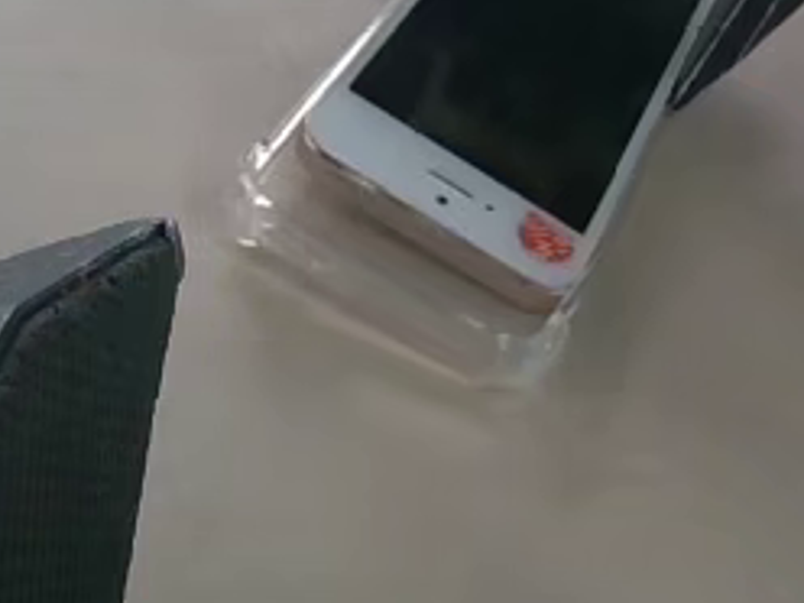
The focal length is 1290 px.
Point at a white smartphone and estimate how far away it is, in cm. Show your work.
Pixel: (494, 118)
Opposite edges: (403, 1), (647, 148)
Size in pixels = sqrt((647 - 403)^2 + (148 - 1)^2) = 285 px
Actual size ≈ 5.7 cm
Distance = focal length * actual size / size in pixels = 1290 * 5.7 / 285 = 25.8 cm
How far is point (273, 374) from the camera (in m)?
0.19
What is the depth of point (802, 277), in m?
0.25
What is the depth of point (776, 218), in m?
0.26
